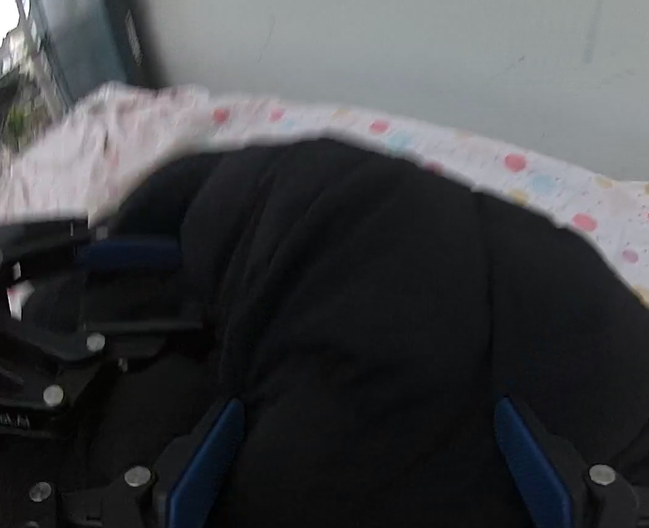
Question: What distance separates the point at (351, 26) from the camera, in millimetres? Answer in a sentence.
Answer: The z-distance from the camera to the point at (351, 26) is 474 millimetres.

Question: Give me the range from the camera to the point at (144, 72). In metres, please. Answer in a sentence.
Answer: The point at (144, 72) has a depth from the camera of 0.781 metres.

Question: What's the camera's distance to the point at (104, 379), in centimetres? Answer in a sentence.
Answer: The point at (104, 379) sits 11.6 centimetres from the camera.

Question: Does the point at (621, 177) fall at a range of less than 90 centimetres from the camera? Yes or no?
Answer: yes

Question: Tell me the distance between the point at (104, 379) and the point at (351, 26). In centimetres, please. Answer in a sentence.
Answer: The segment joining the point at (104, 379) and the point at (351, 26) has a length of 53.8 centimetres.

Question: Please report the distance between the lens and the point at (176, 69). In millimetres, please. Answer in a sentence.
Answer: The range from the camera to the point at (176, 69) is 786 millimetres.

